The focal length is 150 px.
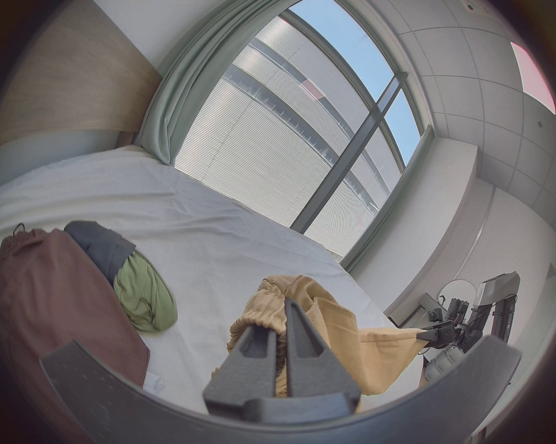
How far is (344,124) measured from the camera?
127.2 centimetres

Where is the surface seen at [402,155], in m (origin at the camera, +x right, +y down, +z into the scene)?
(1.777, -0.963, 1.633)

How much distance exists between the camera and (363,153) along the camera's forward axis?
4.575ft

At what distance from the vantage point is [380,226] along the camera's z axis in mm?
1785

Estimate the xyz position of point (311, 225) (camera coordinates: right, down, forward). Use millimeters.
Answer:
(358, 23, 1553)

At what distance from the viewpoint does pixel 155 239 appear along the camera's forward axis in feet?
1.039

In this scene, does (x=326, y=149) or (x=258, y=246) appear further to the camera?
(x=326, y=149)

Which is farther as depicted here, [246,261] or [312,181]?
[312,181]

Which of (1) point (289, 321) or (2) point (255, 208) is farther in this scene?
(2) point (255, 208)

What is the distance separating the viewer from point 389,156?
1566 millimetres

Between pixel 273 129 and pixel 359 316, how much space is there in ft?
4.510

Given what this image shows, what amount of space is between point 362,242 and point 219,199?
1815mm

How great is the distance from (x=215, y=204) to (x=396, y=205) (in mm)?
2209

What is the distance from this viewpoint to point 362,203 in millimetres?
1694

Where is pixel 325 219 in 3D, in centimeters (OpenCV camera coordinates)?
(52.6, -3.6, 158.9)

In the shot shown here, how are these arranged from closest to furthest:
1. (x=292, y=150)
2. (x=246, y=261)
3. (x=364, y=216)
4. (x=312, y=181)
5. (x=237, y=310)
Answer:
(x=237, y=310)
(x=246, y=261)
(x=292, y=150)
(x=312, y=181)
(x=364, y=216)

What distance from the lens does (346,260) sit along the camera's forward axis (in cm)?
190.7

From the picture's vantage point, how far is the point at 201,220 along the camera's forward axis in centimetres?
55.4

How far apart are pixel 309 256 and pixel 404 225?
1576 millimetres

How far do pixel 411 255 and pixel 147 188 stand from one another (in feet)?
7.925

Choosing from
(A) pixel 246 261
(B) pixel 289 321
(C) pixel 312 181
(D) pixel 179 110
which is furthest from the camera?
(C) pixel 312 181

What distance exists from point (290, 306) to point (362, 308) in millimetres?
955

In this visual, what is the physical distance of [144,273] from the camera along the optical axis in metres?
0.203
